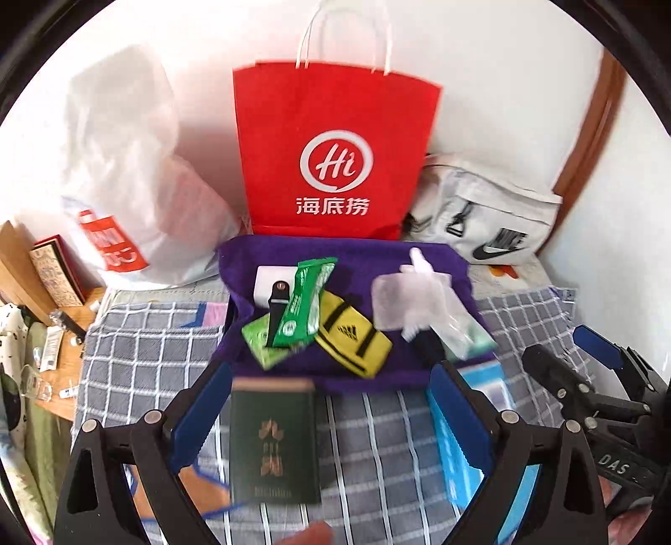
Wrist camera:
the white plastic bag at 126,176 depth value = 16.6 centimetres
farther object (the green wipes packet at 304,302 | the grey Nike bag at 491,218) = the grey Nike bag
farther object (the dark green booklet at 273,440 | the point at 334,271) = the point at 334,271
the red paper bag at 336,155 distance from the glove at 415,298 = 20.1 centimetres
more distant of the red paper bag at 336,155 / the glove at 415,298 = the glove
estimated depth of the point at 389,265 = 38.8 centimetres
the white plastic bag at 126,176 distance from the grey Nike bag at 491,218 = 48.8 centimetres
